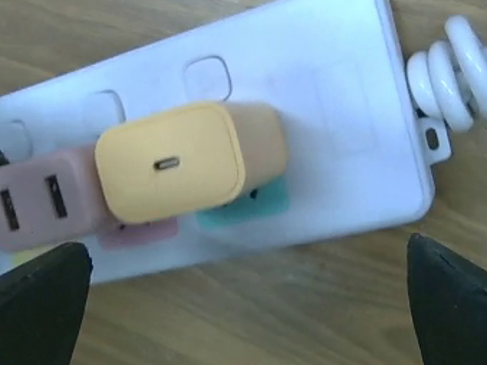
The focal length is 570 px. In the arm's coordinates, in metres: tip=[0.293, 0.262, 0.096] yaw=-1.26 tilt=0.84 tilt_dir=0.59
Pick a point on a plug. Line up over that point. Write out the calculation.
Plug: pixel (184, 160)
Where the gripper would land: (292, 224)
Gap right in the picture ≈ -0.017 m
Gap up in the picture ≈ 0.024 m
Picture right, in the arm's axes = (cos(yaw), sin(yaw)) = (cos(-1.26), sin(-1.26)) = (0.306, -0.952)
Picture up, in the arm's axes = (-sin(yaw), cos(yaw)) = (0.952, 0.306)
Move = gap right × picture right + gap up × picture up = -0.017 × (0.306, -0.952) + 0.024 × (0.952, 0.306) = (0.018, 0.024) m
Goal = tip + move = (0.293, 0.262) + (0.018, 0.024) = (0.311, 0.286) m
Distance to move = √(0.018² + 0.024²) = 0.030 m
Already lined up (within 0.02 m)? 0.030 ≥ 0.02, so no
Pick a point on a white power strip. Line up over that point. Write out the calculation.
White power strip: pixel (315, 53)
Where the gripper would land: (292, 224)
Gap right in the picture ≈ 0.009 m
Gap up in the picture ≈ 0.057 m
Picture right, in the arm's axes = (cos(yaw), sin(yaw)) = (cos(-1.26), sin(-1.26)) = (0.306, -0.952)
Picture up, in the arm's axes = (-sin(yaw), cos(yaw)) = (0.952, 0.306)
Move = gap right × picture right + gap up × picture up = 0.009 × (0.306, -0.952) + 0.057 × (0.952, 0.306) = (0.057, 0.009) m
Goal = tip + move = (0.293, 0.262) + (0.057, 0.009) = (0.350, 0.271) m
Distance to move = √(0.057² + 0.009²) = 0.058 m
Already lined up (within 0.02 m)? 0.058 ≥ 0.02, so no
